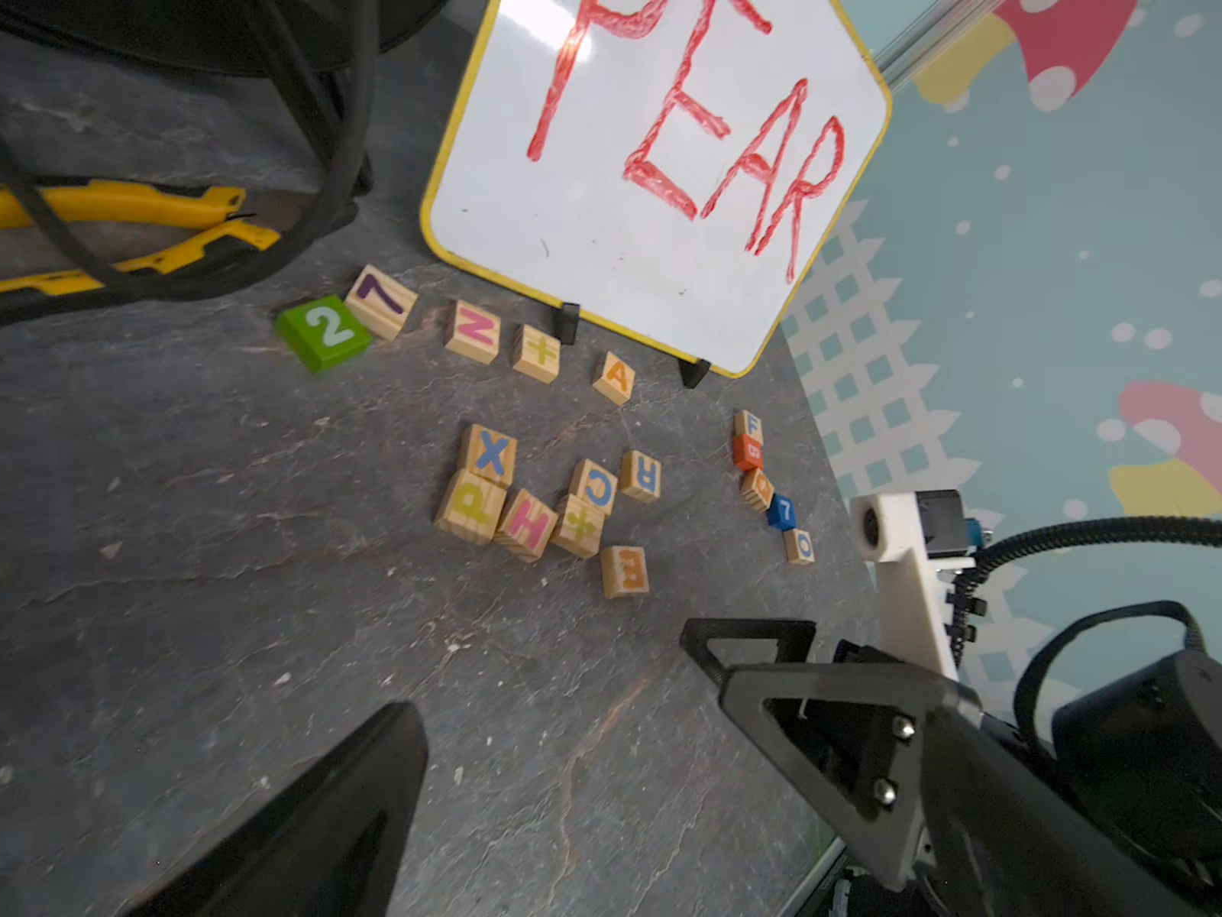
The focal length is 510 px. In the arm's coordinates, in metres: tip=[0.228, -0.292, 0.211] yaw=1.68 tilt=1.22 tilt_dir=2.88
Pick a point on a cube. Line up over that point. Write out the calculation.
Cube: pixel (382, 303)
Spot straight below the gripper: (333, 781)
Gap right in the image ≈ -0.052 m (as if seen from straight overhead; perspective puts the point's pixel right of the landing spot)
Gap up in the image ≈ 0.214 m
Image right, in the arm's axes = (cos(yaw), sin(yaw)) = (cos(1.68), sin(1.68)) = (-0.109, 0.994)
Image up, in the arm's axes = (-sin(yaw), cos(yaw)) = (-0.994, -0.109)
Move = gap right × image right + gap up × image up = -0.052 × (-0.109, 0.994) + 0.214 × (-0.994, -0.109) = (-0.207, -0.075) m
New position = tip + move = (0.228, -0.292) + (-0.207, -0.075) = (0.021, -0.367) m
Length of the move = √((-0.207)² + (-0.075)²) = 0.220 m
Lined up before the move (within 0.02 m)? 0.220 ≥ 0.02, so no
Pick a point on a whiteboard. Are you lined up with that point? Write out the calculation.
Whiteboard: pixel (570, 212)
Spot straight below the gripper: (333, 781)
Gap right in the image ≈ 0.022 m
Gap up in the image ≈ 0.306 m
Image right, in the arm's axes = (cos(yaw), sin(yaw)) = (cos(1.68), sin(1.68)) = (-0.109, 0.994)
Image up, in the arm's axes = (-sin(yaw), cos(yaw)) = (-0.994, -0.109)
Move = gap right × image right + gap up × image up = 0.022 × (-0.109, 0.994) + 0.306 × (-0.994, -0.109) = (-0.307, -0.011) m
New position = tip + move = (0.228, -0.292) + (-0.307, -0.011) = (-0.079, -0.303) m
Length of the move = √((-0.307)² + (-0.011)²) = 0.307 m
Lined up (within 0.02 m)? 0.307 ≥ 0.02, so no
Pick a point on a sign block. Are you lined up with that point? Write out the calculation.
Sign block: pixel (596, 485)
Spot straight below the gripper: (333, 781)
Gap right in the image ≈ 0.106 m
Gap up in the image ≈ 0.165 m
Image right, in the arm's axes = (cos(yaw), sin(yaw)) = (cos(1.68), sin(1.68)) = (-0.109, 0.994)
Image up, in the arm's axes = (-sin(yaw), cos(yaw)) = (-0.994, -0.109)
Move = gap right × image right + gap up × image up = 0.106 × (-0.109, 0.994) + 0.165 × (-0.994, -0.109) = (-0.176, 0.087) m
New position = tip + move = (0.228, -0.292) + (-0.176, 0.087) = (0.052, -0.205) m
Length of the move = √((-0.176)² + 0.087²) = 0.196 m
Lined up (within 0.02 m)? 0.196 ≥ 0.02, so no
